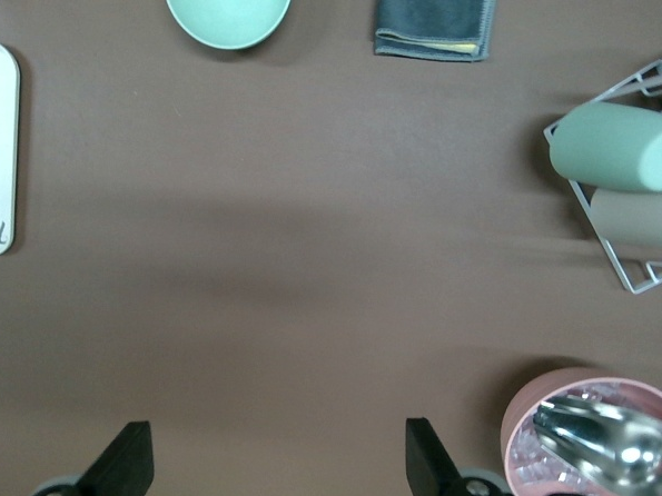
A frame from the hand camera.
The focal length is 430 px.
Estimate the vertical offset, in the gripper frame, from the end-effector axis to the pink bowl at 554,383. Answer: down: 10.6 centimetres
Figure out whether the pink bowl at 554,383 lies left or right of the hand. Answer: right
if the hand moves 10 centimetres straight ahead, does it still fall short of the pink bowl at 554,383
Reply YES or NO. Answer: YES
